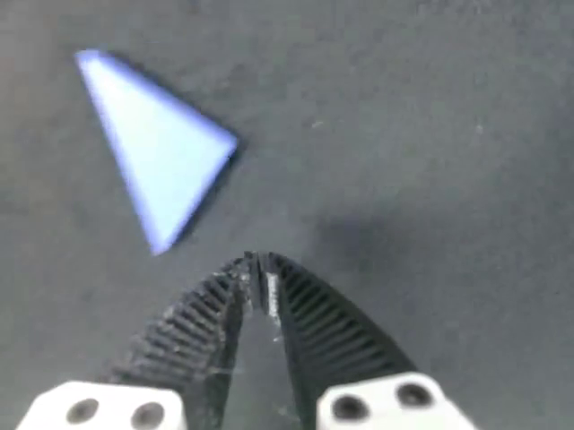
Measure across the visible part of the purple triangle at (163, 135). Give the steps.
True span ≈ 3.5 cm
Endpoints: (114, 155), (209, 117)
Apparent span = √((209 - 114)² + (155 - 117)²) = 102 px
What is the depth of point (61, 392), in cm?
7.6
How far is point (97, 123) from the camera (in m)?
0.13
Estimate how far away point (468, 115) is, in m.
0.13
